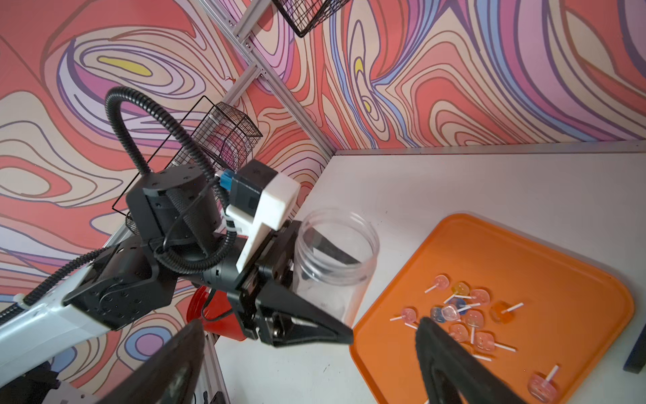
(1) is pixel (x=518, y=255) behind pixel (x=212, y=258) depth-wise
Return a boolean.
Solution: True
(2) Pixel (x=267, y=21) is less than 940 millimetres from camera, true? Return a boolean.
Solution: True
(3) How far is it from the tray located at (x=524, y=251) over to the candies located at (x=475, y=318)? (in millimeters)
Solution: 116 millimetres.
